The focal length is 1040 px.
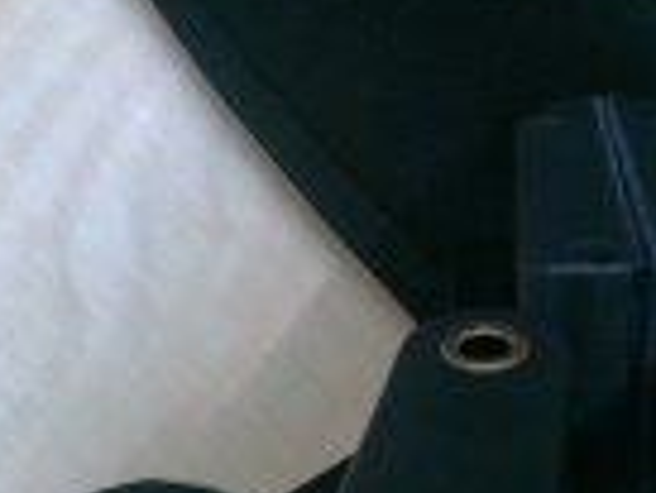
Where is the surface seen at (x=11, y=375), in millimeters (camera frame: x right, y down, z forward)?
(-30, 13, 112)

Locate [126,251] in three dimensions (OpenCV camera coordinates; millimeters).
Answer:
(-20, 0, 115)

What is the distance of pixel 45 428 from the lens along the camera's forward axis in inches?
4.33

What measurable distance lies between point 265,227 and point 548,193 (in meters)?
0.04

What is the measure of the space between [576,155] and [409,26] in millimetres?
23

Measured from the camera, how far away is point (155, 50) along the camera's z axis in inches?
4.77

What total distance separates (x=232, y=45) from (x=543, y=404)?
0.218ft

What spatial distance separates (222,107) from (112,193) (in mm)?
15

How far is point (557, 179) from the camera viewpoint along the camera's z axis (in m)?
0.09

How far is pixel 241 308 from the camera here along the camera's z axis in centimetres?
11.2

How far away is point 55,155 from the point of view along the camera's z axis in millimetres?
118

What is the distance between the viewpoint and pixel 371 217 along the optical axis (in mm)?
106

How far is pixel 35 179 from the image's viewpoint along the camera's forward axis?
11.7cm

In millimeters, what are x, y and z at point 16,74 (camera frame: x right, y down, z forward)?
(-33, -19, 121)

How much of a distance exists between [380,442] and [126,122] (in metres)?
0.06

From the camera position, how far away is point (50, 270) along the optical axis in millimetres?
114

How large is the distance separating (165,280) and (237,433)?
18mm

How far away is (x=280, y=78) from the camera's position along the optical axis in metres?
0.11
